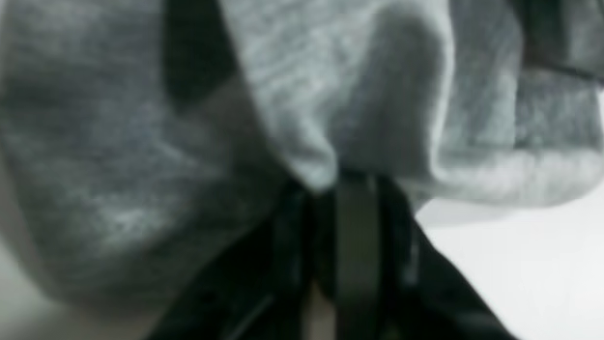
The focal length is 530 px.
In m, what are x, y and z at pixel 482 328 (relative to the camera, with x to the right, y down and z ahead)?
(0.026, 0.023, 0.072)

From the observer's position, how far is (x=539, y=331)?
0.122 meters

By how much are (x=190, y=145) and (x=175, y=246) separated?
2.2cm

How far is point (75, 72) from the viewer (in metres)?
0.118

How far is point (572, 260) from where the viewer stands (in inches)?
5.04

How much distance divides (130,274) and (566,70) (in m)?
0.110

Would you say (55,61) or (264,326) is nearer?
(264,326)

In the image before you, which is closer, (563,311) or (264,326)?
(264,326)

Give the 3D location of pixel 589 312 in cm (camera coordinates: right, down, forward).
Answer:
(7.3, 3.6, 12.4)

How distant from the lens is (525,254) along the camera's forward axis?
0.128 m

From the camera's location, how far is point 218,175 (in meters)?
0.113

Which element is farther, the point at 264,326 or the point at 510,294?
the point at 510,294

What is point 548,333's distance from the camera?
0.122m

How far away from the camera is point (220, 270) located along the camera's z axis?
9.1cm

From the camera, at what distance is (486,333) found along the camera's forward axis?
0.232ft
